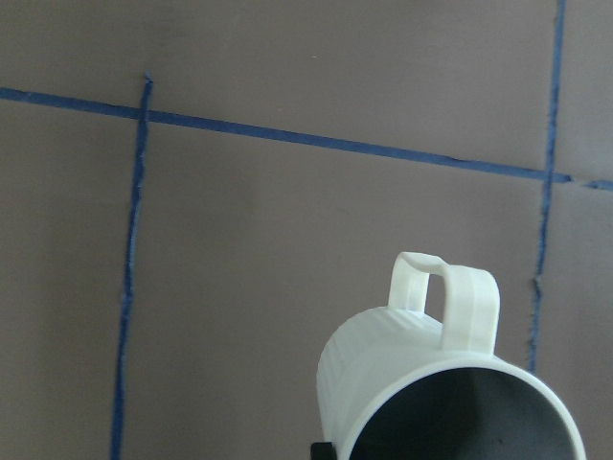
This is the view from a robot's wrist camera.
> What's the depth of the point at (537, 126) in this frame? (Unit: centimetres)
Roughly 45.4 cm from the viewpoint.
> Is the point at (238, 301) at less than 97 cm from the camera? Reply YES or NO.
YES
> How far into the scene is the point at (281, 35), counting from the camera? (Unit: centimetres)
That's 41.2 cm.
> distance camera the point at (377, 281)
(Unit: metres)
Its depth is about 0.429 m.
